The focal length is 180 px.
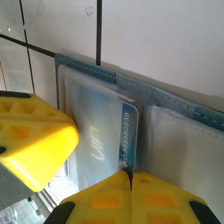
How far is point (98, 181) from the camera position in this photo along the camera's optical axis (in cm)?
11.7

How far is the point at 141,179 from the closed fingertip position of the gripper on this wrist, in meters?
0.01

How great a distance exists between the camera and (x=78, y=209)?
0.196ft

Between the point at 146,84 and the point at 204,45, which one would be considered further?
the point at 146,84

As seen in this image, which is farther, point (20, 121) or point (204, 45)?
point (20, 121)

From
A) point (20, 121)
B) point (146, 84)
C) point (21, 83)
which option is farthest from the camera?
point (21, 83)

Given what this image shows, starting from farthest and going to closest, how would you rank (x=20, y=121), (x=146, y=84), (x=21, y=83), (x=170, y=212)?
(x=21, y=83) → (x=20, y=121) → (x=146, y=84) → (x=170, y=212)

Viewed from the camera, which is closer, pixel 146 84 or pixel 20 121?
pixel 146 84

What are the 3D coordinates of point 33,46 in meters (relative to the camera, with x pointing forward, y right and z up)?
(0.160, -0.066, 0.055)

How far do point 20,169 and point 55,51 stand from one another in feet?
0.27

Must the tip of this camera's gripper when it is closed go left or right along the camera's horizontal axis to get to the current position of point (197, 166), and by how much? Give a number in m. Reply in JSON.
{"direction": "right", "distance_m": 0.024}

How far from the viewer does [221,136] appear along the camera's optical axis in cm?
5.9

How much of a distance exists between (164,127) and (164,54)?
0.03 meters

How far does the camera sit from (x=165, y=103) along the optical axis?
0.242 ft

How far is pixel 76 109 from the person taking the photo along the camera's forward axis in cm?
11.5

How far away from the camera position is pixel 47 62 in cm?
14.9

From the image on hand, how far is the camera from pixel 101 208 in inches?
2.37

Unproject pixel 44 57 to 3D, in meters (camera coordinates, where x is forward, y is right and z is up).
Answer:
(0.151, -0.054, 0.043)

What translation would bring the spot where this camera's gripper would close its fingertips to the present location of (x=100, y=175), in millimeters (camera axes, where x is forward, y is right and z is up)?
(21, -16, -4)

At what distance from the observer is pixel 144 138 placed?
85 mm

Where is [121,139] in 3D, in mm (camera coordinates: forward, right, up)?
(89, 5, -13)

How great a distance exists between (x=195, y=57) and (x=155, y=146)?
41 millimetres

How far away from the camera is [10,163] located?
87mm

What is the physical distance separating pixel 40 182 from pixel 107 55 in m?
0.08

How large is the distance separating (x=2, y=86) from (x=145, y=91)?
0.26m

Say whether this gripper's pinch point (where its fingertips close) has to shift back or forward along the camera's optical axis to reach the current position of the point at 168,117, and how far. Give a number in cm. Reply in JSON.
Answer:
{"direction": "back", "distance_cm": 1.9}

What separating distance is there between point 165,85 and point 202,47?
0.02m
